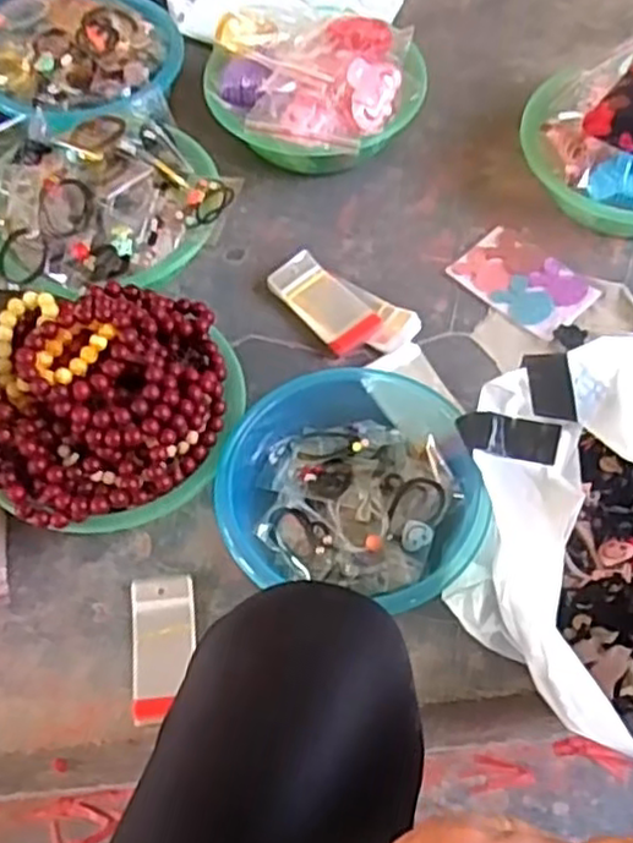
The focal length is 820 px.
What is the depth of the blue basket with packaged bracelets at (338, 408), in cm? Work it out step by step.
Edge pixels: (213, 499), (489, 499)
Actual size ≈ 24.0 cm
Size in the image = 489 − 213 = 276 px
Depth = focal length × actual size / size in the image = 820 × 24.0 / 276 = 71.3 cm
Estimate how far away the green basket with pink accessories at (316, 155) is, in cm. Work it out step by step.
Edge pixels: (204, 101), (428, 90)
Actual size ≈ 24.7 cm
Size in the image = √((428 − 204)² + (101 − 90)²) = 224 px
Depth = focal length × actual size / size in the image = 820 × 24.7 / 224 = 90.4 cm
